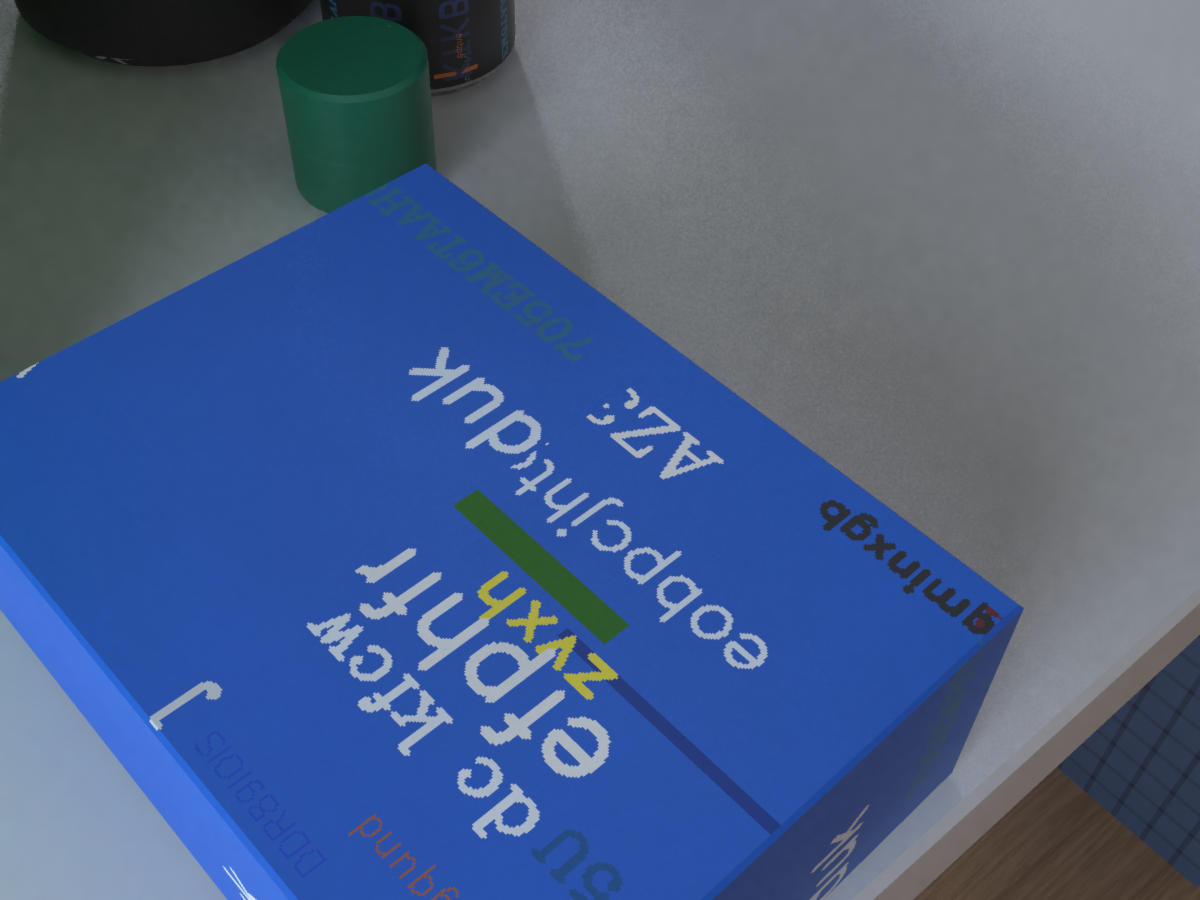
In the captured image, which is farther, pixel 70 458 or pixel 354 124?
pixel 354 124

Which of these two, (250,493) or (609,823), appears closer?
(609,823)

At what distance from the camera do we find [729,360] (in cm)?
32.0

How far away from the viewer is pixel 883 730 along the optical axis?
0.20 m

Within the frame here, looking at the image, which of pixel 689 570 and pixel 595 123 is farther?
pixel 595 123

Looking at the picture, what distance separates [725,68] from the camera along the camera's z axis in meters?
0.40

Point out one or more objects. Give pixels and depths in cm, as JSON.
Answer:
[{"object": "cylinder", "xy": [355, 107], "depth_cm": 32.3}]

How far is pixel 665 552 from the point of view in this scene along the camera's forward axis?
21.7 cm

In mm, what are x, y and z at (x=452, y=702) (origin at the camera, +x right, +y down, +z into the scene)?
(-21, 36, 198)

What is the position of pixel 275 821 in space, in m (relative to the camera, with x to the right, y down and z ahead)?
(-0.043, 0.049, 0.186)

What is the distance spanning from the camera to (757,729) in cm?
19.7

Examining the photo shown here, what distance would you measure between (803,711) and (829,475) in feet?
0.15

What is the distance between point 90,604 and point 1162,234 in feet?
0.89

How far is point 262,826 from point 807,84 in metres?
0.28

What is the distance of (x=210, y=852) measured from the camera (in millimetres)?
216

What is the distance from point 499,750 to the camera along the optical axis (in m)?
0.19

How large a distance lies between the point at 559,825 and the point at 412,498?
0.06 m

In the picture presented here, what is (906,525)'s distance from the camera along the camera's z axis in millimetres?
222
